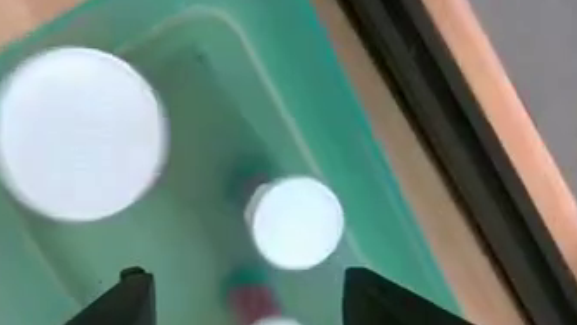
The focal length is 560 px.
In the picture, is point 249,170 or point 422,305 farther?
point 249,170

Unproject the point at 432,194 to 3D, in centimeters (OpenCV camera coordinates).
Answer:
(5.5, 1.3, 23.1)

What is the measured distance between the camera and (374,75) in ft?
0.718

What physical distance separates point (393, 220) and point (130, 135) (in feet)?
0.408

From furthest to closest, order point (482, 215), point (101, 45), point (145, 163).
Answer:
point (482, 215) → point (101, 45) → point (145, 163)

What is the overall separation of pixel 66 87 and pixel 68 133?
0.012 metres

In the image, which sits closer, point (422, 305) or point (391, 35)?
point (422, 305)

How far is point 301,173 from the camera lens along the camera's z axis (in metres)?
0.221

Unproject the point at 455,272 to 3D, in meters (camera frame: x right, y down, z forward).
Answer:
(0.066, 0.045, 0.237)

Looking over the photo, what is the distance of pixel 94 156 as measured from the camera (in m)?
0.139

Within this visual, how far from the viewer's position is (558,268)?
0.228 metres

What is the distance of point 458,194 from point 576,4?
2.696ft

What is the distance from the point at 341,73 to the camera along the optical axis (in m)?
0.218

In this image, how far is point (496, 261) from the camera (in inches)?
9.41

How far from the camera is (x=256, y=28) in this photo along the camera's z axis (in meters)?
0.210

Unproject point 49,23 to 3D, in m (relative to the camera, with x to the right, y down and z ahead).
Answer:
(-0.085, -0.050, 0.195)

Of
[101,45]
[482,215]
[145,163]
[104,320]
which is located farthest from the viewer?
[482,215]

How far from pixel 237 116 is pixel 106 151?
0.260 ft

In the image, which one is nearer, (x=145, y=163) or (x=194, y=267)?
(x=145, y=163)

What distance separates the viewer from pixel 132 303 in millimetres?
86

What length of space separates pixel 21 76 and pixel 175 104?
3.05 inches

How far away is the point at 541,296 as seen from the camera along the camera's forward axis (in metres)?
0.230
